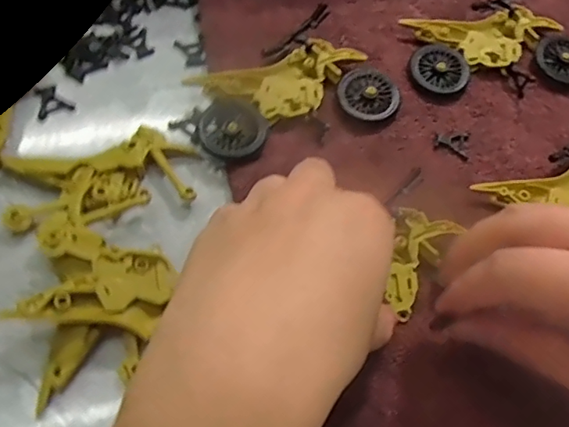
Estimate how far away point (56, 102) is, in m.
0.304
